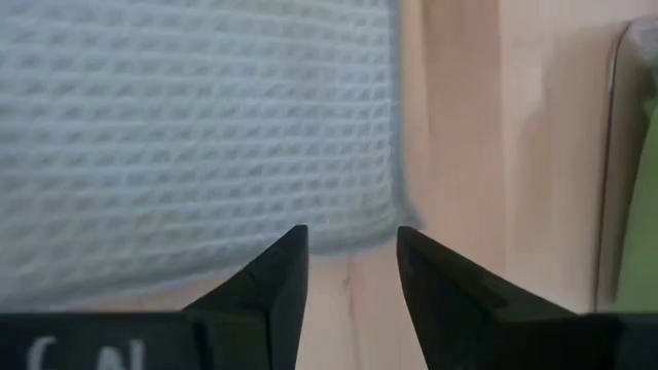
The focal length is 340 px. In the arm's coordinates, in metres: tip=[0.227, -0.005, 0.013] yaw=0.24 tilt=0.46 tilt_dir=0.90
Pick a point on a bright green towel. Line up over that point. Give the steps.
Bright green towel: at (638, 273)
Going straight down, the gripper lands at: (329, 223)
Error right in the picture ≈ 0.199 m
Error up in the picture ≈ -0.042 m
Picture right, in the arm's axes = (cos(yaw), sin(yaw)) = (cos(0.24), sin(0.24)) = (0.971, 0.238)
Picture up, in the arm's axes = (-sin(yaw), cos(yaw)) = (-0.238, 0.971)
Move = error right · picture right + error up · picture up = 0.199 · (0.971, 0.238) + (-0.042) · (-0.238, 0.971) = (0.203, 0.007) m
Target = tip + move = (0.227, -0.005) + (0.203, 0.007) = (0.430, 0.002) m
Length of the move = √(0.203² + 0.007²) = 0.203 m
Lined up already (within 0.02 m)? 0.203 ≥ 0.02, so no
